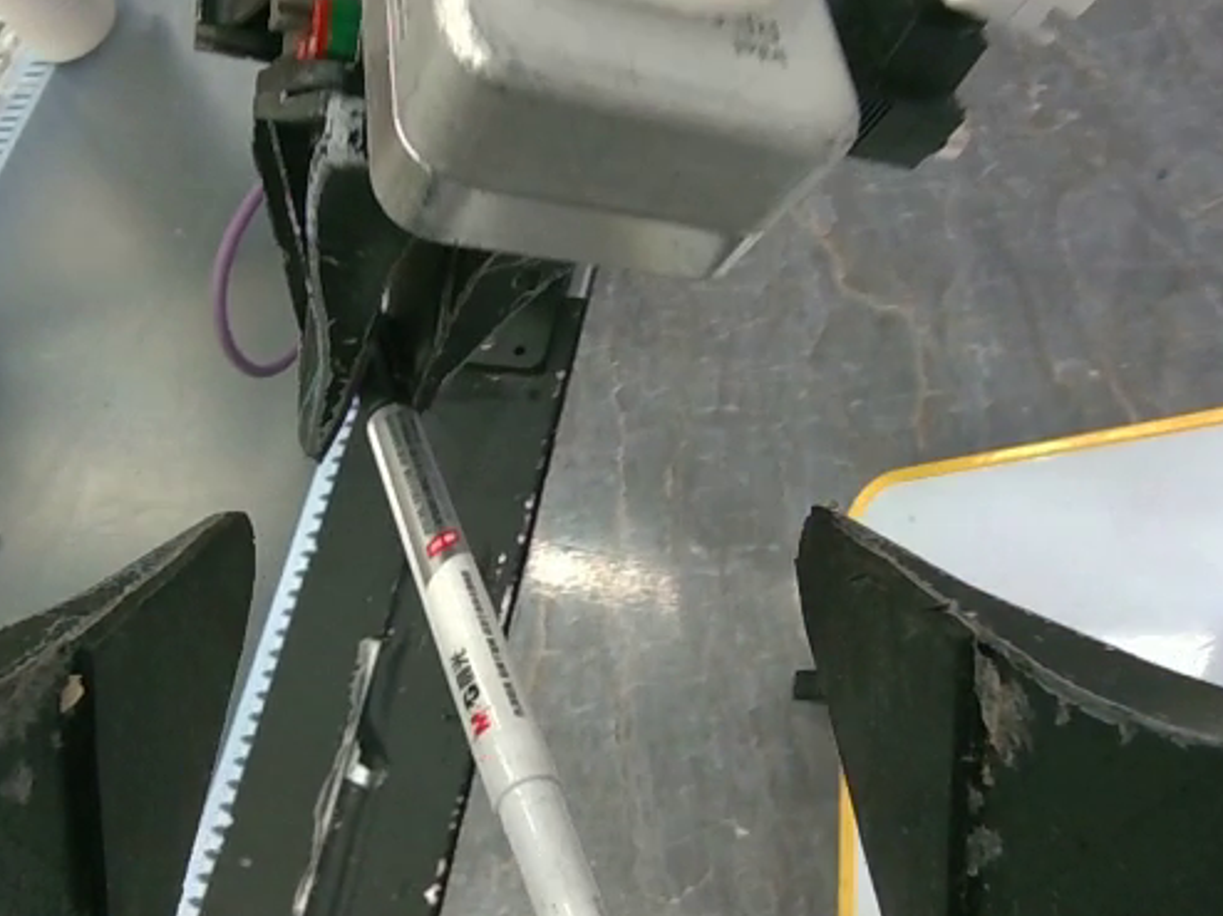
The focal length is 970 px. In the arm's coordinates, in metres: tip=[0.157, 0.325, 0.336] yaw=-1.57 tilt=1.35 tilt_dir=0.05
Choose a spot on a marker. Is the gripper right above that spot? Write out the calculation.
Marker: at (480, 716)
Going straight down, the gripper lands at: (687, 775)
Offset right in the picture: about -0.008 m
Offset up in the picture: about -0.025 m (measured parallel to the ground, though from here the point appears above the landing spot)
Picture right, in the arm's axes = (cos(yaw), sin(yaw)) = (cos(-1.57), sin(-1.57)) = (0.001, -1.000)
Picture up, in the arm's axes = (-sin(yaw), cos(yaw)) = (1.000, 0.001)
Move = offset right * picture right + offset up * picture up = -0.008 * (0.001, -1.000) + (-0.025) * (1.000, 0.001) = (-0.025, 0.008) m
New position = tip + move = (0.157, 0.325) + (-0.025, 0.008) = (0.132, 0.333) m
Length of the move = sqrt((-0.025)^2 + 0.008^2) = 0.026 m
Lined up (within 0.02 m)? 0.026 >= 0.02, so no
